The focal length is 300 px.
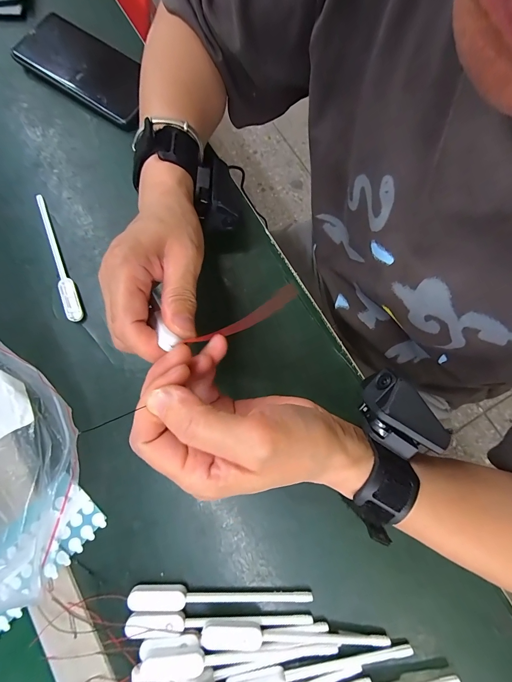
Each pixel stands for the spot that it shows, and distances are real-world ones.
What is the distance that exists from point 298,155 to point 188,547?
1.273m

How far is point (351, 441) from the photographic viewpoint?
182mm

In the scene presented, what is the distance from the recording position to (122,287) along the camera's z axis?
0.576 ft

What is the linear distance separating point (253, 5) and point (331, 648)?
19.52 inches

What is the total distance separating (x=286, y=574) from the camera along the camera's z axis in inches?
9.99

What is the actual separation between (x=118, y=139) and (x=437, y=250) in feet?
1.101

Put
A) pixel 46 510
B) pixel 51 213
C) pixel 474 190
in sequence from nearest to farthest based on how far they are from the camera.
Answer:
pixel 474 190
pixel 46 510
pixel 51 213

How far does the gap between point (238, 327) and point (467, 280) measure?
0.178m

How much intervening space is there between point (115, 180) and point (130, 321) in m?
0.231

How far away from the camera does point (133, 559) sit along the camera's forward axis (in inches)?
10.08

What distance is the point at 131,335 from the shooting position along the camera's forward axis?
0.175 meters

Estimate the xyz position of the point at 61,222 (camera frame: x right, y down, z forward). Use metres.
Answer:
(-0.201, -0.123, 0.316)

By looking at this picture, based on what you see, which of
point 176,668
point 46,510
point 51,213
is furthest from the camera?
point 51,213

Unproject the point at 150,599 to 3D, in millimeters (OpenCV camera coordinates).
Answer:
(-83, 204, 241)

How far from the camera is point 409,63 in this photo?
0.632ft

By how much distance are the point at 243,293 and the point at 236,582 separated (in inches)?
10.06

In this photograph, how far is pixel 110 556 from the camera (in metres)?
0.256

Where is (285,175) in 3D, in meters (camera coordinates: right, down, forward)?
(0.112, -0.618, 1.137)

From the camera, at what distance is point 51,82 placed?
33.9cm

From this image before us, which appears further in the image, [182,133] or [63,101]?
[63,101]

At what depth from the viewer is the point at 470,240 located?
20.8 centimetres

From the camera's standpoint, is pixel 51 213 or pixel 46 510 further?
pixel 51 213

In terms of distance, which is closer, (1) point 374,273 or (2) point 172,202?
(2) point 172,202
